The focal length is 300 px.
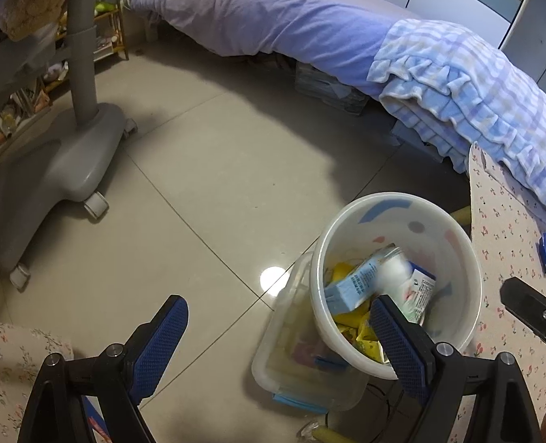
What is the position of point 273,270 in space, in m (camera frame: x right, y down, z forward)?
(0.001, 0.102, 0.514)

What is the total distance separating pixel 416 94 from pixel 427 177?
0.463 meters

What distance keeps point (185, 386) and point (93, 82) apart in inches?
29.46

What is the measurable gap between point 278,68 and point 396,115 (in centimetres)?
61.8

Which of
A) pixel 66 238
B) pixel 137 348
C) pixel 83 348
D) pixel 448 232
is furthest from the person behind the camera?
pixel 66 238

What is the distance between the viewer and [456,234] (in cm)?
21.9

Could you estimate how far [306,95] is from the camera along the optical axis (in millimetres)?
834

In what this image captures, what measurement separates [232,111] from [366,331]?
0.724 metres

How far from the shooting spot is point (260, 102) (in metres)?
0.782

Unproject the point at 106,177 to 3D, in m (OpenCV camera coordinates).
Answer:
(-0.460, -0.124, 0.575)

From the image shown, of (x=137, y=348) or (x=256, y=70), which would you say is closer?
(x=137, y=348)

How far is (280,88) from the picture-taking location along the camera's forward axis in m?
0.841

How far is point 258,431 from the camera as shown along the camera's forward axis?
0.349 metres

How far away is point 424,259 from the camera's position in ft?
0.922

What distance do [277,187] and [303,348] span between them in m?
0.390

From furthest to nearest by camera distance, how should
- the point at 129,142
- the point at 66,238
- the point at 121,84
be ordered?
the point at 121,84 > the point at 129,142 > the point at 66,238

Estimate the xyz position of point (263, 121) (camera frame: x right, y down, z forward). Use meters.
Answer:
(-0.032, -0.310, 0.733)

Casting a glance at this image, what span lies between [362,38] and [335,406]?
0.718 metres

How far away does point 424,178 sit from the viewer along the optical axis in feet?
2.354

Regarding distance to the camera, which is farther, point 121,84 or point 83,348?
point 121,84

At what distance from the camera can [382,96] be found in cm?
41.9

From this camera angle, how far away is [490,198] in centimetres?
27.6
